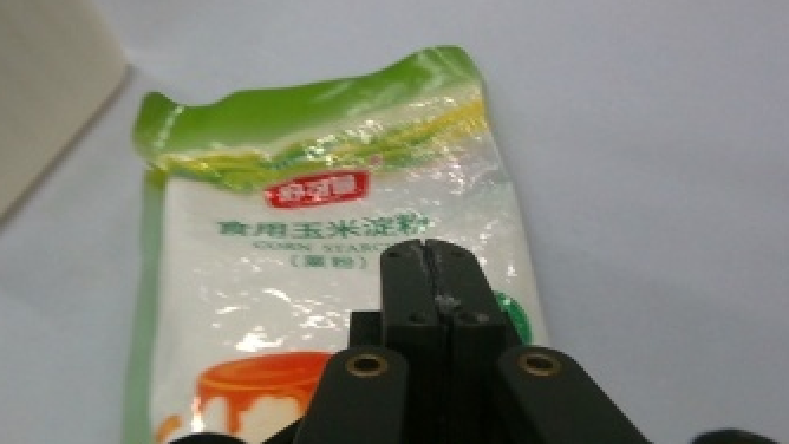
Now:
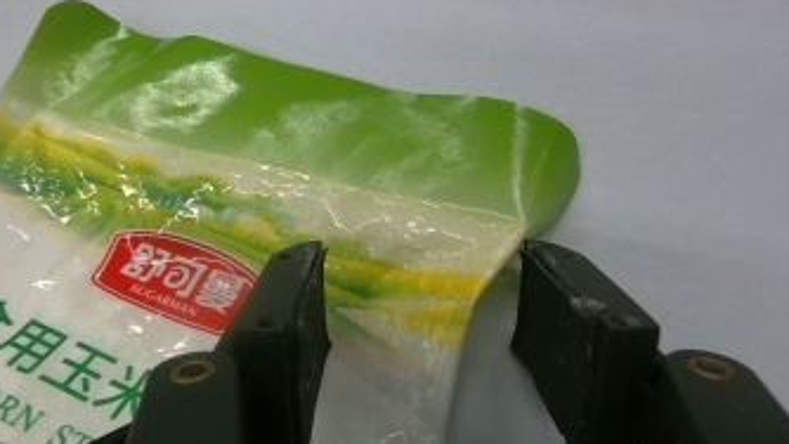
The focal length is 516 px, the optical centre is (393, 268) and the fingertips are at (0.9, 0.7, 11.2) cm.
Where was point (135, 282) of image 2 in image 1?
[294, 201]
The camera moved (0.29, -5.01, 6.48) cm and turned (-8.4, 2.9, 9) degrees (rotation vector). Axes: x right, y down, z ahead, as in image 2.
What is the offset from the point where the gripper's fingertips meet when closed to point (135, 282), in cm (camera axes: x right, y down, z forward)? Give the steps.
Match in image 1: (294, 201)
Lens distortion: small
With the camera's turn undone = (294, 201) rotated by (8.4, -2.9, -9) degrees = (248, 140)
Shift in y = 140 − 282 = -142 px
Pixels from centre = 140 − 268 = -128 px
Depth = (focal length × move down − pixels from centre × move ahead) ÷ shift = (516 × (-5.01) − (-128) × 6.48) ÷ (-142) = (-2585.16 − (-829.44)) ÷ (-142) = -1755.72 ÷ (-142) = 12.4 cm
Right of the camera = (x − centre x) × depth ÷ focal length = (135 − 393) × 12.4 ÷ 516 = -6.2 cm
Down from the camera = (y − centre y) × depth ÷ focal length = (282 − 268) × 12.4 ÷ 516 = 0.3 cm
Offset = (right, down, depth) − fingertips = (-6.2, 0.3, 12.4) − (0.9, 0.7, 11.2) = (-7.1, -0.4, 1.2) cm
Between the fingers? no
